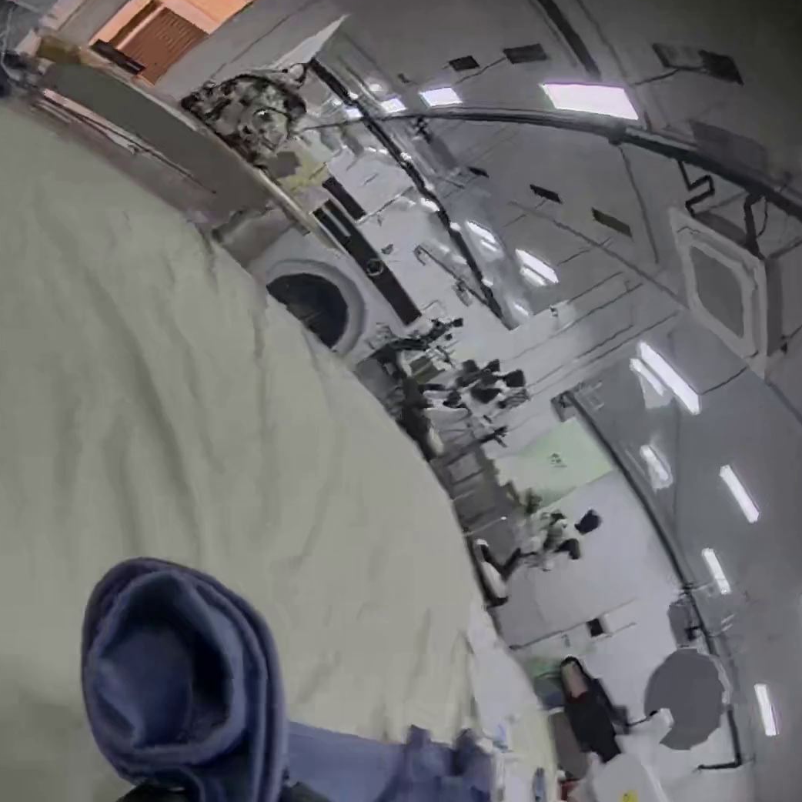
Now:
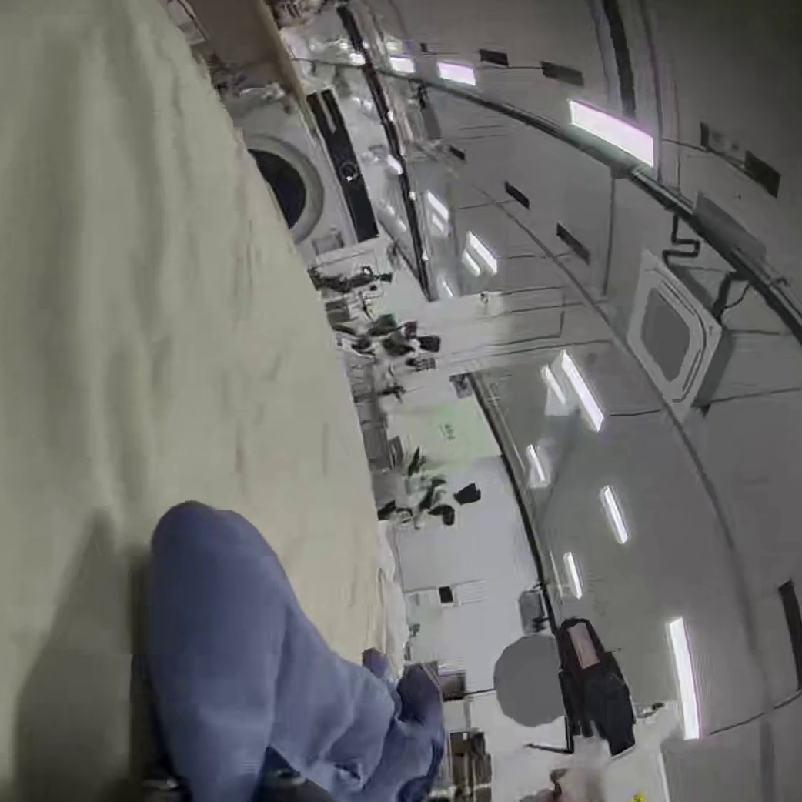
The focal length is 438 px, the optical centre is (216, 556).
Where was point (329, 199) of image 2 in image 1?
[367, 297]
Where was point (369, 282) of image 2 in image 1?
[443, 332]
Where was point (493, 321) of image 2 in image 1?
[569, 332]
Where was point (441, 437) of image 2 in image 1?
[552, 468]
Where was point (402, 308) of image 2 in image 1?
[482, 348]
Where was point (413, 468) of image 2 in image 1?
[530, 509]
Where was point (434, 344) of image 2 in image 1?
[518, 378]
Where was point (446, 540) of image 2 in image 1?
[578, 574]
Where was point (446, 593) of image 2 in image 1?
[595, 626]
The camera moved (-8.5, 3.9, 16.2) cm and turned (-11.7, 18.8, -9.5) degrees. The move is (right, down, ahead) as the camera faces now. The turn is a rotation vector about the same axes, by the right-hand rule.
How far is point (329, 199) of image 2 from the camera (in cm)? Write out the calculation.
Match in image 1: (367, 297)
Lens distortion: too large to triangulate
Depth by eye: about 109.0 cm
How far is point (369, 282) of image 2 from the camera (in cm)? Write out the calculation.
Match in image 1: (443, 332)
Lens distortion: too large to triangulate
Depth by eye: about 563.9 cm
